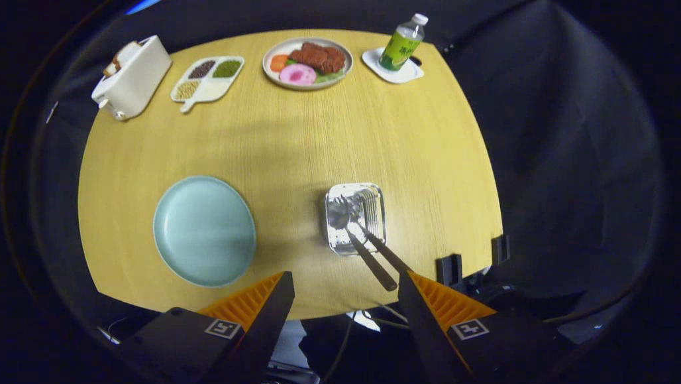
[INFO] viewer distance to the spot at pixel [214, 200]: 33.4 centimetres
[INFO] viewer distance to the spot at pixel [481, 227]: 42.2 centimetres
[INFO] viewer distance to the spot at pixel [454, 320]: 7.2 centimetres
